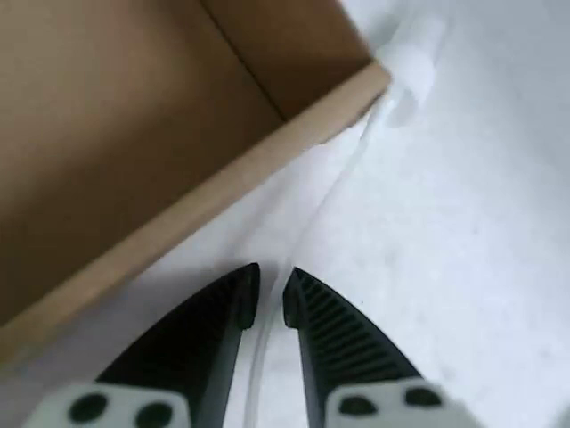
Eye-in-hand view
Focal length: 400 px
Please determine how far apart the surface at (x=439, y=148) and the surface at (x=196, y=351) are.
About 4.9 inches, straight-line.
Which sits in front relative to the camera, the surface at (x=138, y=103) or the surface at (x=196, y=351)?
The surface at (x=196, y=351) is closest.
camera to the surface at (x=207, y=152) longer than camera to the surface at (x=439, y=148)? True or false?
False.
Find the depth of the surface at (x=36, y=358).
Maybe 4.9 inches.
